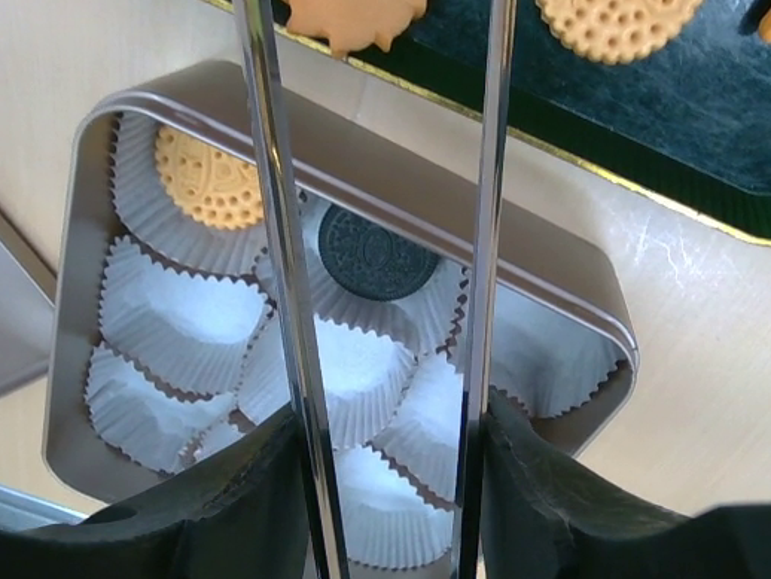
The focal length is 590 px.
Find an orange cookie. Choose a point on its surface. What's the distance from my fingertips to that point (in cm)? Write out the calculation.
Where the fingertips would meet: pixel (395, 402), depth ≈ 14.9 cm
Orange cookie: pixel (349, 5), depth ≈ 16.2 cm
Forward = object depth - fingertip depth = 16.2 - 14.9 = 1.3 cm
Right of the fingertips ≈ -1.3 cm
Down from the fingertips ≈ -10.8 cm
Straight-line distance = sqrt(forward^2 + right^2 + down^2) = sqrt(1.3^2 + (-1.3)^2 + (-10.8)^2) = 11.0 cm
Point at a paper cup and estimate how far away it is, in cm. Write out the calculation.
Pixel: (134, 417)
Edge pixels: (87, 390), (199, 435)
Size in the image = sqrt((199 - 87)^2 + (435 - 390)^2) = 121 px
True size ≈ 5.3 cm
Depth = focal length * true size / size in the image = 590 * 5.3 / 121 = 25.8 cm
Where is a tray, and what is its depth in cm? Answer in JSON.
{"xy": [660, 131], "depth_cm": 19.0}
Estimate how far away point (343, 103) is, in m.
0.205
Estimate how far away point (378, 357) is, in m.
0.252
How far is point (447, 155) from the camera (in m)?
0.210
